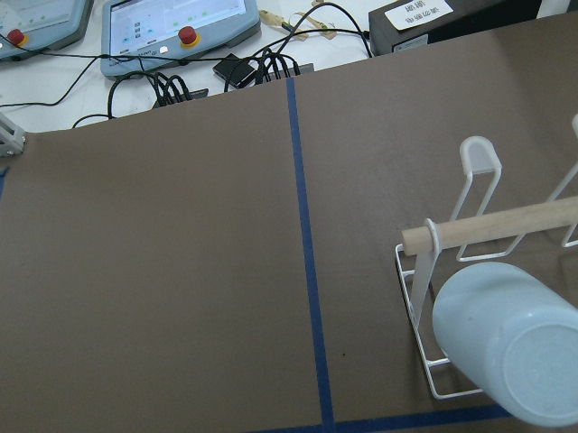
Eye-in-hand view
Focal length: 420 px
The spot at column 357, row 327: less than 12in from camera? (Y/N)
N
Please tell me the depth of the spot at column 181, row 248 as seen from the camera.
17.7in
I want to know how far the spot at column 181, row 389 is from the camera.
15.0in
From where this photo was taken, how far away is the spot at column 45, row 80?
31.9in
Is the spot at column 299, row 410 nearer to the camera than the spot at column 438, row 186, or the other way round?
the spot at column 299, row 410
